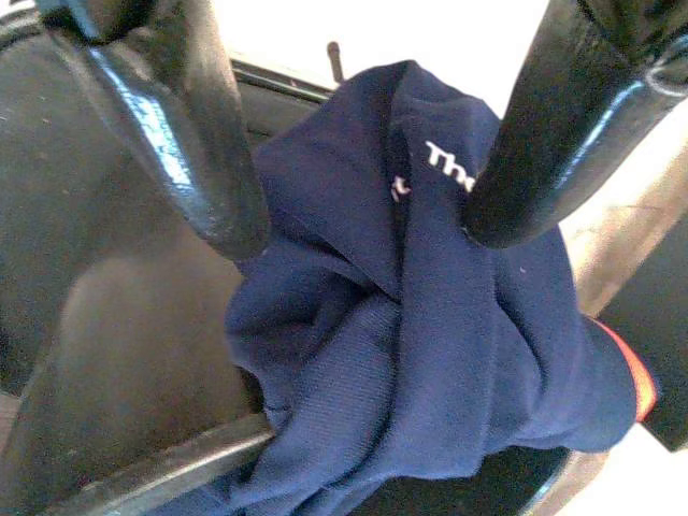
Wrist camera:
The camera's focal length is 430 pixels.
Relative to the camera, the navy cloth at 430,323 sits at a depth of 95 millimeters.
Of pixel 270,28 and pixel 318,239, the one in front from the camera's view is pixel 318,239.
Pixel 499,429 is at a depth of 104 millimeters.
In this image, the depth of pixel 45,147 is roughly 285 millimeters.
